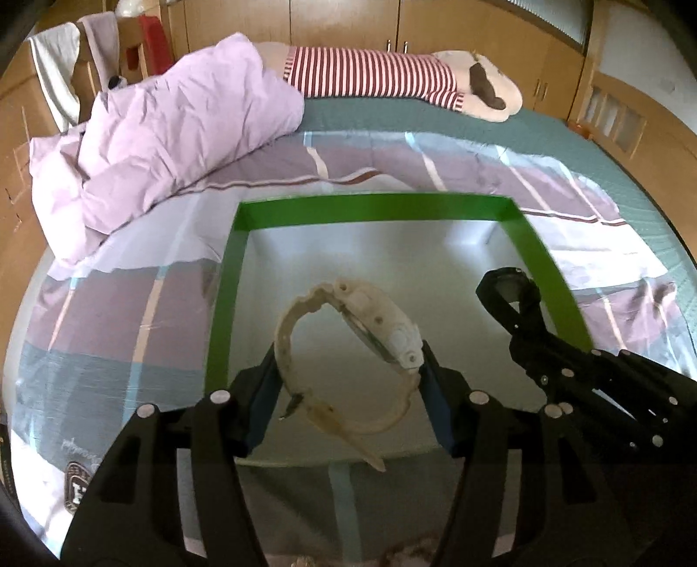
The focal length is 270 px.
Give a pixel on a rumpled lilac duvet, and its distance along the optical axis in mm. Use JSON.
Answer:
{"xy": [174, 135], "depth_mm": 297}

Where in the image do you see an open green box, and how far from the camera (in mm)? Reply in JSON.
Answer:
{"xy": [227, 314], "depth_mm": 176}

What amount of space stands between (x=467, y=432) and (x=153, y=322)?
11.18 inches

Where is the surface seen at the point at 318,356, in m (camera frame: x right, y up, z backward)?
(-0.025, -0.064, -0.210)

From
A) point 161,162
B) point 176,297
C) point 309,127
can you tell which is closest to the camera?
point 176,297

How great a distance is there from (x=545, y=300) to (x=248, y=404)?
0.249m

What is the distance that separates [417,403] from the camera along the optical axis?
7.32 inches

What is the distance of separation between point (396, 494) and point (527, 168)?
1.946 feet

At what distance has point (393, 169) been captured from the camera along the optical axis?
1.272 feet

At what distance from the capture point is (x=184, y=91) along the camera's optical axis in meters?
0.311

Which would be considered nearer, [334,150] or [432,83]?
[334,150]

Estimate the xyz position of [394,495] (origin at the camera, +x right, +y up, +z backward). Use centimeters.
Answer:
(3.3, -15.8, -14.4)

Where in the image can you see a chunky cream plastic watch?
(357, 344)

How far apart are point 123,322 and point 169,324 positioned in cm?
7.2

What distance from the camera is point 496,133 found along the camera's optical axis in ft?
1.843

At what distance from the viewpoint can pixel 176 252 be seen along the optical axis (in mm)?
277

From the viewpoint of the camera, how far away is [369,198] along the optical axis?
0.231 metres

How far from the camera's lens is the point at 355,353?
213mm

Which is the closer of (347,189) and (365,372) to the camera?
(365,372)

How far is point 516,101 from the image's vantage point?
63.0cm
